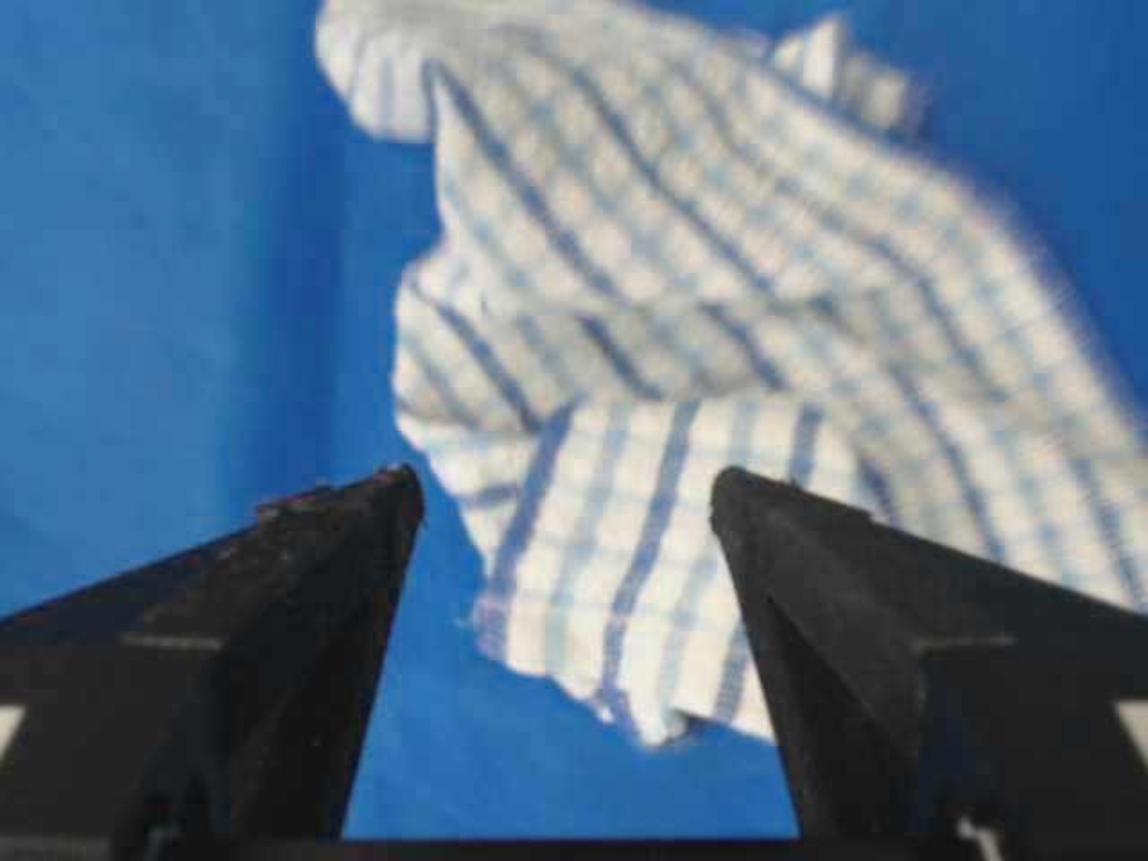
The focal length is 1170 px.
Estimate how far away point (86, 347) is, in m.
0.306
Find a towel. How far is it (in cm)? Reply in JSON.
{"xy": [704, 264], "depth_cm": 29.3}
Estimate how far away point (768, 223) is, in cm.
29.2
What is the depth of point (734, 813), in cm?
27.7
